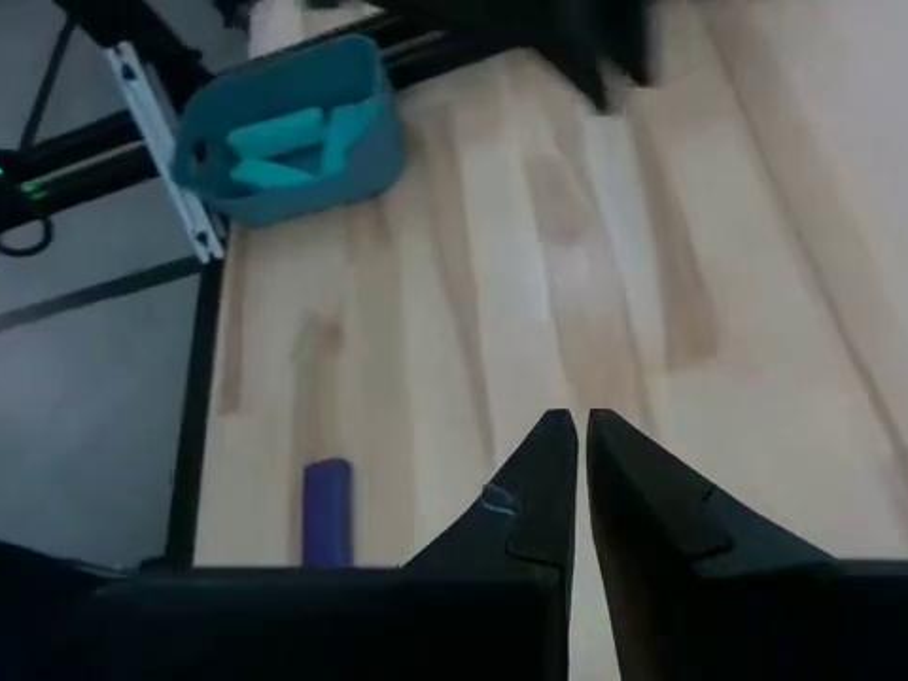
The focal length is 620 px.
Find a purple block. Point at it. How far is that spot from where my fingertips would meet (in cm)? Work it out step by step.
Where the fingertips would meet: at (591, 442), depth ~ 10.9 cm
Purple block: at (328, 528), depth ~ 32.6 cm
Ahead = object depth - fingertip depth = 32.6 - 10.9 = 21.7 cm
Right of the fingertips ~ -11.8 cm
Down from the fingertips ~ 8.3 cm
Distance = sqrt(ahead**2 + right**2 + down**2) = sqrt(21.7**2 + (-11.8)**2 + 8.3**2) = 26.1 cm
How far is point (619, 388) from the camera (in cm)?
32.7
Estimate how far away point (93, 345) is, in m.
1.799
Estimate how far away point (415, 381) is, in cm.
36.3
